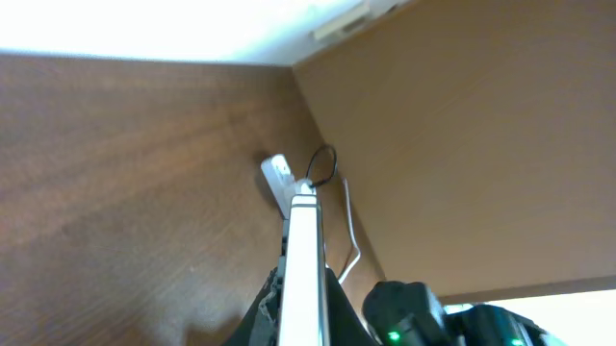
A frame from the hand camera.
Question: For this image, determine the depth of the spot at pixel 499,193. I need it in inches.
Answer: 32 inches

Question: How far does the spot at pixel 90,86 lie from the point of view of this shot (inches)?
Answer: 12 inches

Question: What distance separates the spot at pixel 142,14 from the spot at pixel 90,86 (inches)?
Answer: 3 inches

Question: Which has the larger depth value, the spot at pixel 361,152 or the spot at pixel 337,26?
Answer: the spot at pixel 361,152

